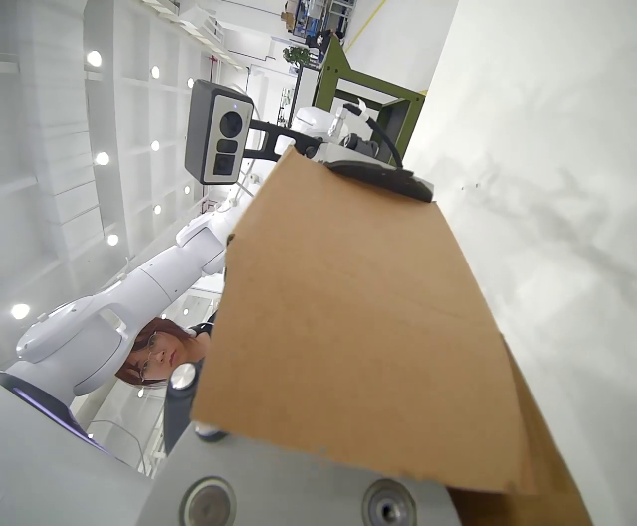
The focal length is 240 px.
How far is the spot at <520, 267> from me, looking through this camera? about 210 millimeters
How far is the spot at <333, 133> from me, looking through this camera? about 236 millimeters
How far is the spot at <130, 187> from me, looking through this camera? about 4405 millimeters
